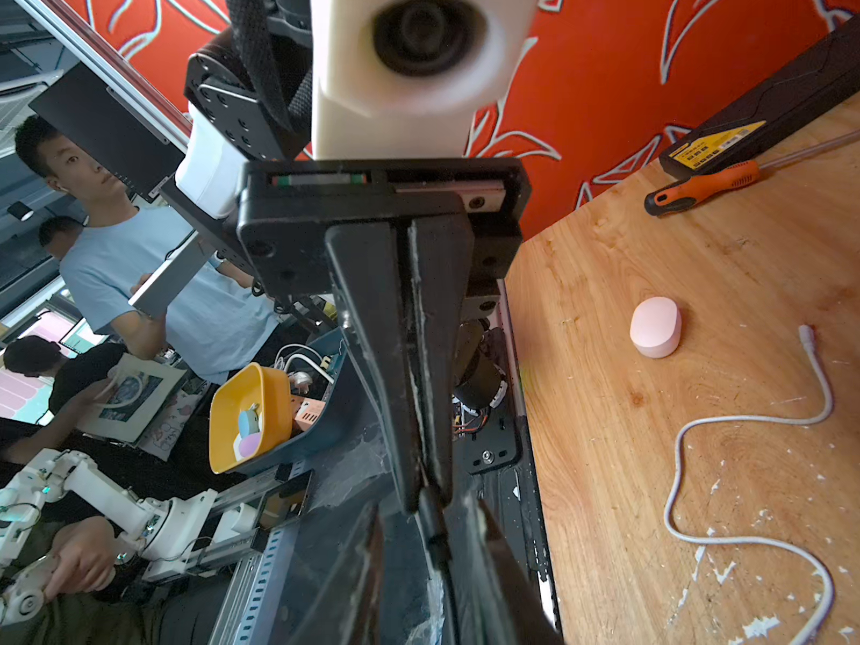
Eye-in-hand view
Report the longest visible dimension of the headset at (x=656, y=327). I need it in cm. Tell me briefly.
6.1 centimetres.
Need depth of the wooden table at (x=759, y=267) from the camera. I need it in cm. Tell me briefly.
Maybe 35.1 centimetres.
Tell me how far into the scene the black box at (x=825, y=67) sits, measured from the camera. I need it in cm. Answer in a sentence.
The camera is 40.6 centimetres from the black box at (x=825, y=67).
